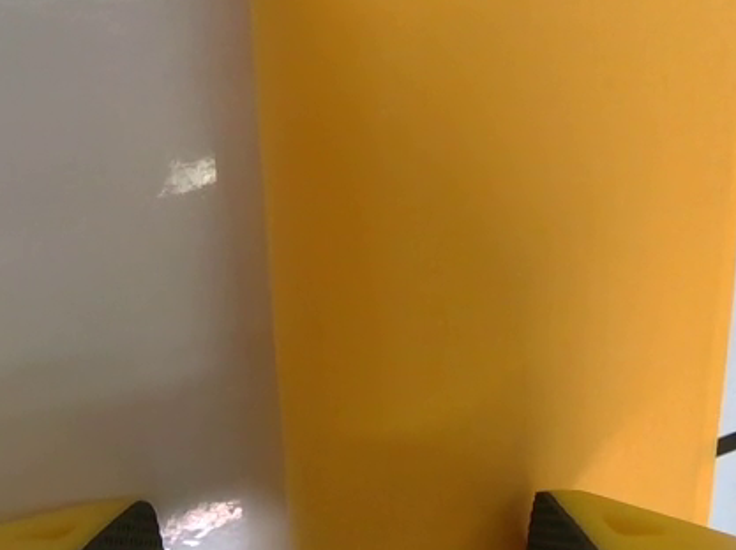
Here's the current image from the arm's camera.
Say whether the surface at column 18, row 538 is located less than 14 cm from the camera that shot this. Yes
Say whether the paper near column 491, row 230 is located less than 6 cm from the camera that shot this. No
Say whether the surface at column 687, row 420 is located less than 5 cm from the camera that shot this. No
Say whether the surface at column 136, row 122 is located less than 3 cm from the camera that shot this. No
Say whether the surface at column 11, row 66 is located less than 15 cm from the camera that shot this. Yes
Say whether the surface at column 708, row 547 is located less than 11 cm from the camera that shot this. Yes
